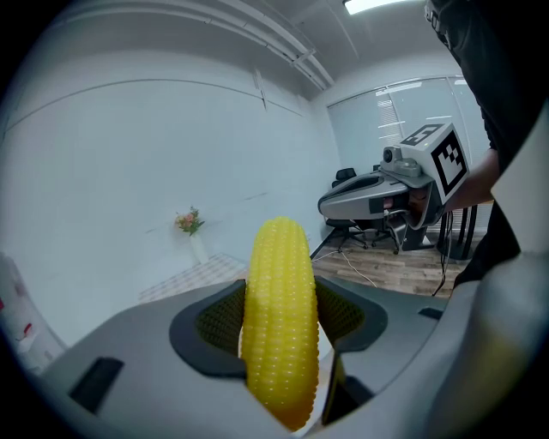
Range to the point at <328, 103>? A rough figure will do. approximately 70 inches
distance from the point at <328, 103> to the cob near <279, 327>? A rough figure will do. approximately 113 inches
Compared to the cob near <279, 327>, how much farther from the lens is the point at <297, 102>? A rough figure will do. approximately 61 inches
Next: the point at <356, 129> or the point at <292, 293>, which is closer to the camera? the point at <292, 293>
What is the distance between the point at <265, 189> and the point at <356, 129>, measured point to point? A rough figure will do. approximately 76 inches
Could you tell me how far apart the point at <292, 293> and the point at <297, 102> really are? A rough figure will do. approximately 95 inches
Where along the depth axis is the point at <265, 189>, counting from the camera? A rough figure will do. approximately 46 inches
